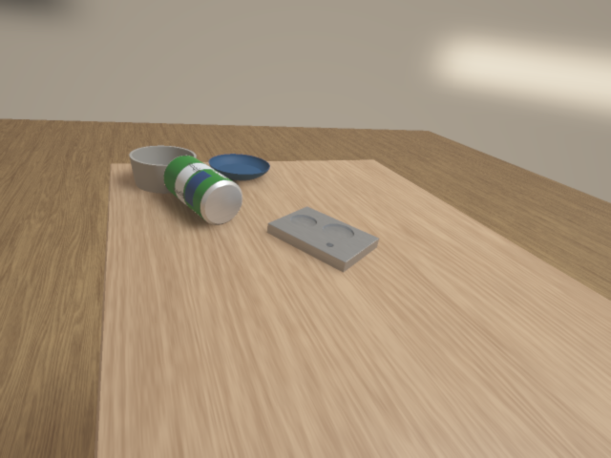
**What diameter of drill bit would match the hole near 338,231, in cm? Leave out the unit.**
4.5

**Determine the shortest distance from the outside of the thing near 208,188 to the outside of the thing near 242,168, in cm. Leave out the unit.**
5.4

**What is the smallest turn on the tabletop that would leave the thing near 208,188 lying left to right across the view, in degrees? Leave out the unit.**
47

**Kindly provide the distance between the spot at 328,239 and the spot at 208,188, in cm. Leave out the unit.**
17.2

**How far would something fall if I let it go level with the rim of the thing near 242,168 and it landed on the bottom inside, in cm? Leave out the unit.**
1.6

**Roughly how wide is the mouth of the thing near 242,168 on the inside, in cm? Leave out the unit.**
11.3

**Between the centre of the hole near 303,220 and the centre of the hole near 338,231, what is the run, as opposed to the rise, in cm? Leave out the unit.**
5.3

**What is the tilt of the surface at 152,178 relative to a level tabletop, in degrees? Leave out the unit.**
84

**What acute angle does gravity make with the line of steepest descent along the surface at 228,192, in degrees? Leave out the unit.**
0

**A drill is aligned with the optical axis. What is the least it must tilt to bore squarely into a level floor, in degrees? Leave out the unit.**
62

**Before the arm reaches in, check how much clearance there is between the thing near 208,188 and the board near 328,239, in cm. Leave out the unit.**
4.9

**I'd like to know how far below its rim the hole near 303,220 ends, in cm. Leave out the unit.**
0.4

